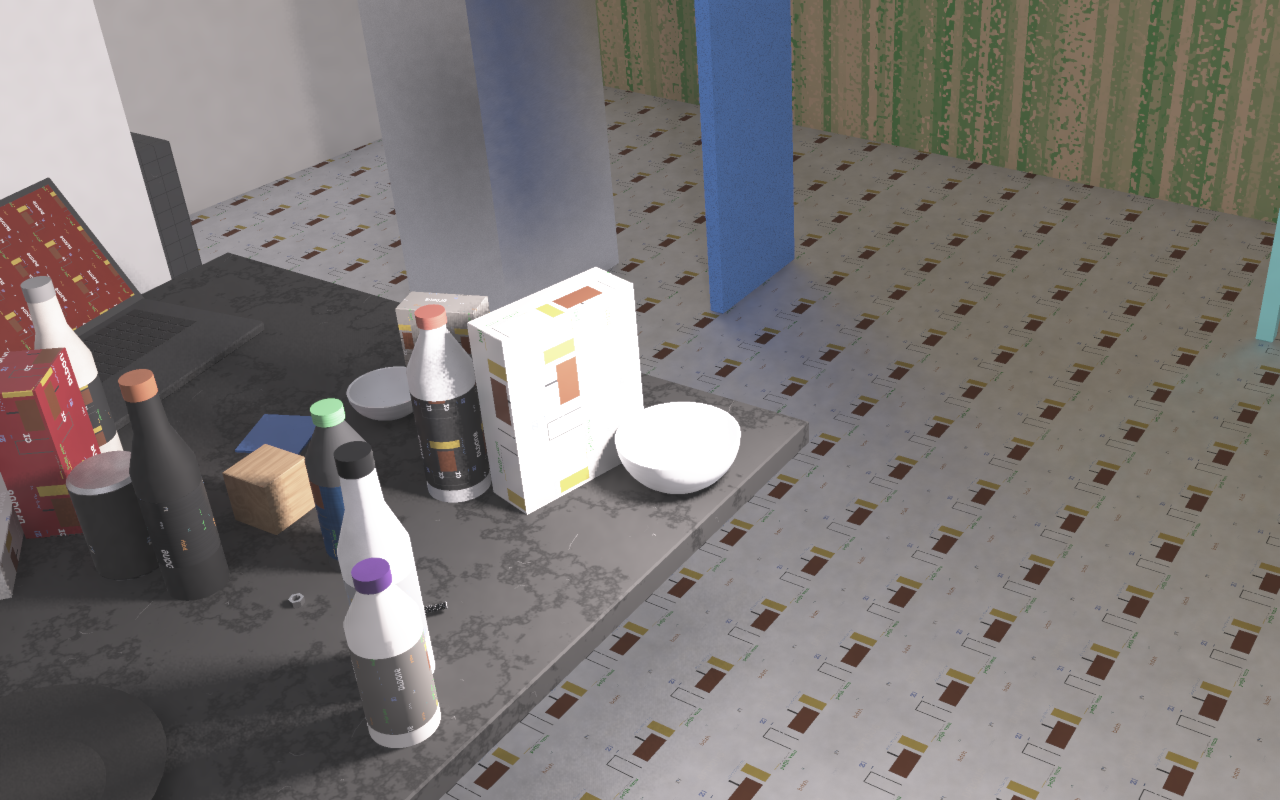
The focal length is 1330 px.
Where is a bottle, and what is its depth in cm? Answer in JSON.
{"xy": [390, 658], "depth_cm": 104.6}
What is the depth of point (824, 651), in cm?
216.0
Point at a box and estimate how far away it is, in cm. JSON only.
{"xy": [42, 438], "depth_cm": 132.9}
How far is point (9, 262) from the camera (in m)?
1.732
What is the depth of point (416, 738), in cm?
109.4
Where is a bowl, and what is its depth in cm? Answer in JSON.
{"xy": [678, 446], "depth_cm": 143.0}
